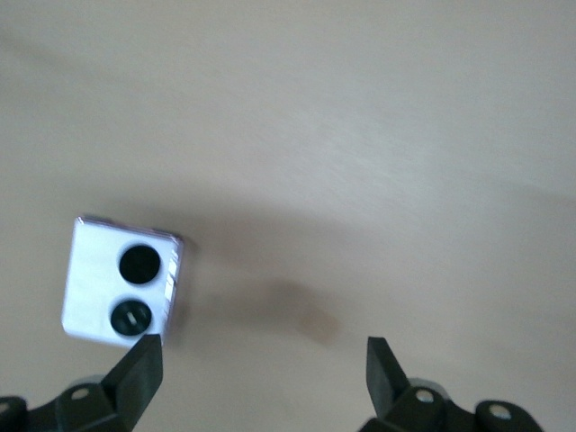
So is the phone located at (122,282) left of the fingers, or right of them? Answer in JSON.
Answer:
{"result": "left"}
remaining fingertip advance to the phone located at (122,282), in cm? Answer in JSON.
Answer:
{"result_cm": 7.8}
